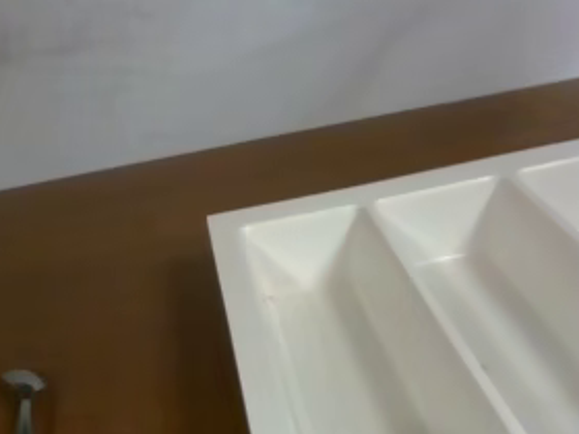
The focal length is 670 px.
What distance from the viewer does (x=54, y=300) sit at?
1.433 feet

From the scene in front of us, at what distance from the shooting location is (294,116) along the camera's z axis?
2.048 feet

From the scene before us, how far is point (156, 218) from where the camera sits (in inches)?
20.48

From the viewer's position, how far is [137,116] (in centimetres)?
59.6

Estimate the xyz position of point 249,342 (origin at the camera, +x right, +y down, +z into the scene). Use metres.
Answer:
(-0.020, 0.060, 0.318)

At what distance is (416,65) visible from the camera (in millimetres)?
624

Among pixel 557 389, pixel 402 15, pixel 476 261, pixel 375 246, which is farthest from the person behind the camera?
pixel 402 15

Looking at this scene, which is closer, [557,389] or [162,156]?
[557,389]

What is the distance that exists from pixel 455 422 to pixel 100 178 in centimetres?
40.6

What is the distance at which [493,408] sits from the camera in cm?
26.5

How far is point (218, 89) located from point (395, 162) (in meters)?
0.168

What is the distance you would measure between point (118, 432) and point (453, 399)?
6.38 inches

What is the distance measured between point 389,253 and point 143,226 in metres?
0.215

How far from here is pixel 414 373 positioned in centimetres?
34.0

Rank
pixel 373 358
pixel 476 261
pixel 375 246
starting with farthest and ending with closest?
pixel 476 261 → pixel 375 246 → pixel 373 358

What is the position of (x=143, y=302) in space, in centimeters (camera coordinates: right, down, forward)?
(-9.5, 5.5, 42.4)

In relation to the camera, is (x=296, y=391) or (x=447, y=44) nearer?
(x=296, y=391)

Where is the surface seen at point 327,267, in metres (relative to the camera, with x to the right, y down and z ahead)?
(0.022, 0.031, 0.420)

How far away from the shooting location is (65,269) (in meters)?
0.470

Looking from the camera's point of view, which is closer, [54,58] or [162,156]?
[54,58]

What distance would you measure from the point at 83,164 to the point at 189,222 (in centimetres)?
15.8

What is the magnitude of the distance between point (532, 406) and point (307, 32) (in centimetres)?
37.5

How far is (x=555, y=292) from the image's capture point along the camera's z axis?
368 millimetres
